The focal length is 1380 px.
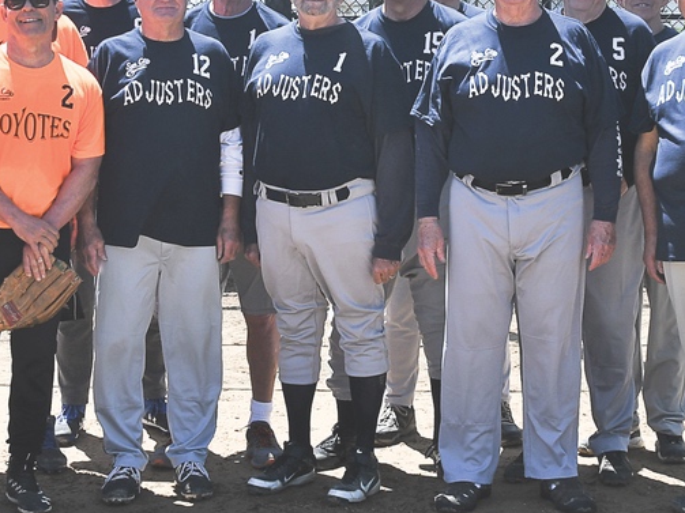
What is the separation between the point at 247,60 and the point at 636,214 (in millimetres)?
1741

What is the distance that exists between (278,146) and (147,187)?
1.73 ft

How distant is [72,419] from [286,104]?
6.41ft

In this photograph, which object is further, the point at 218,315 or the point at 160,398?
the point at 160,398

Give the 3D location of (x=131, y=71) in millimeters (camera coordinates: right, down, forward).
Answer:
(-819, -719, 5290)

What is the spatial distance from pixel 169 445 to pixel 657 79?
2484mm

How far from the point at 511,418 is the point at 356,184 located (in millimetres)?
1726

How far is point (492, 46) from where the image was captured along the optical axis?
5.12 metres

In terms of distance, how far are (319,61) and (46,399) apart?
1656mm

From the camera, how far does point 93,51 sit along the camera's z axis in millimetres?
5592

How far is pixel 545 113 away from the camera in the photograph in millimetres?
5060

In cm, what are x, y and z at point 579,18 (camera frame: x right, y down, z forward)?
(101, -102, 595)

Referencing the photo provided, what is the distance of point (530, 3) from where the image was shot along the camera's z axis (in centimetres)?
512

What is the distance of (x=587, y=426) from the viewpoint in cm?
654

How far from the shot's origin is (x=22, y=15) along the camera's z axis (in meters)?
4.94

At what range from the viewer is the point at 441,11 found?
5886mm

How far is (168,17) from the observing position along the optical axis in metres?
5.28

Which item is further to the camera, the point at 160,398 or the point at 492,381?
the point at 160,398

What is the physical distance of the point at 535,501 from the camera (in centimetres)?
537

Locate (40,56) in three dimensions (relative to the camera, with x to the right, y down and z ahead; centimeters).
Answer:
(-113, -75, 506)
